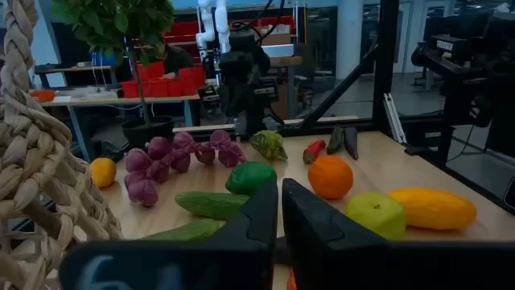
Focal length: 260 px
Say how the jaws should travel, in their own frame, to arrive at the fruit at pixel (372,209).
4.9 inches to the right, 4.7 inches down and 6.7 inches forward
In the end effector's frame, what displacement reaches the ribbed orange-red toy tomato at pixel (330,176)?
4.1 inches to the right, 5.1 inches down and 11.1 inches forward
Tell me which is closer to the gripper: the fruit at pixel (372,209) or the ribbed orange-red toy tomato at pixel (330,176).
The fruit
